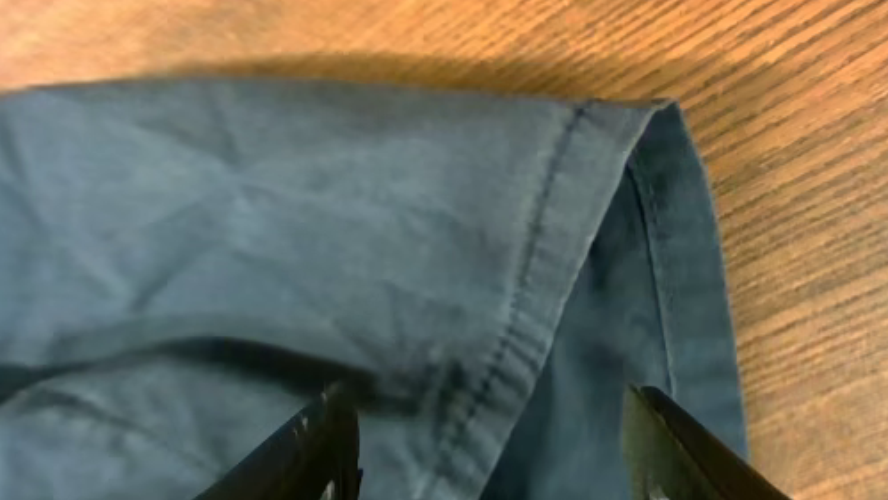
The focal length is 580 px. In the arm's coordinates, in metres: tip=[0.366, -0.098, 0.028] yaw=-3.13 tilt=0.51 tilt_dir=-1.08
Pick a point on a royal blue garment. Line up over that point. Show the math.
Royal blue garment: pixel (230, 242)
Where the gripper would land: (535, 368)
Error right in the image ≈ -0.072 m
Error up in the image ≈ 0.025 m
Image right, in the arm's axes = (cos(yaw), sin(yaw)) = (cos(-3.13), sin(-3.13)) = (-1.000, -0.012)
Image up, in the arm's axes = (-sin(yaw), cos(yaw)) = (0.012, -1.000)
Move = error right × image right + error up × image up = -0.072 × (-1.000, -0.012) + 0.025 × (0.012, -1.000) = (0.072, -0.024) m
New position = tip + move = (0.366, -0.098) + (0.072, -0.024) = (0.438, -0.122) m
Distance to move = √(0.072² + (-0.024)²) = 0.076 m
Already lined up (within 0.02 m)? 0.076 ≥ 0.02, so no
